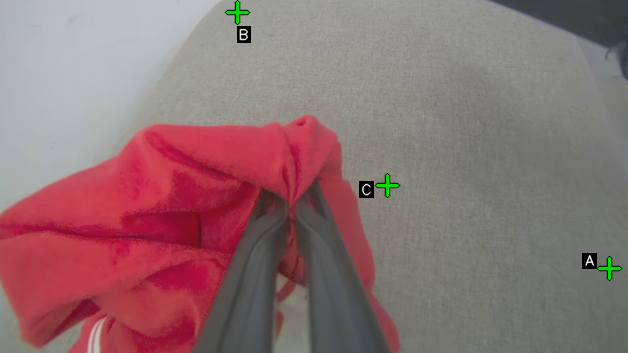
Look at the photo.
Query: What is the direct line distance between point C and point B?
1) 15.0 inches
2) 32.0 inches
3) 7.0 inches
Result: 1
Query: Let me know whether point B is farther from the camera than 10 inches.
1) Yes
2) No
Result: 1
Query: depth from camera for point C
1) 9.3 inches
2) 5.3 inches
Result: 1
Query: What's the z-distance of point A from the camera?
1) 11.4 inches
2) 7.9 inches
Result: 2
